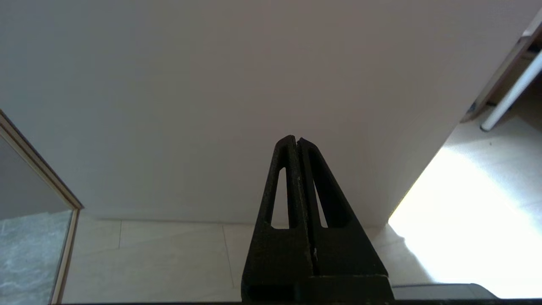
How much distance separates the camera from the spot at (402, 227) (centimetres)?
That's 93cm.
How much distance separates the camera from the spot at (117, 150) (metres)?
Around 0.63m.
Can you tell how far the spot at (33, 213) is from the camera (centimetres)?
The camera is 90cm from the spot at (33, 213).
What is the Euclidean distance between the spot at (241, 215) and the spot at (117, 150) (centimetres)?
I'd say 39cm.
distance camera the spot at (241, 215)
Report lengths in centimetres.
About 84cm.
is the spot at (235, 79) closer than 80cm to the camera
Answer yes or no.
Yes.
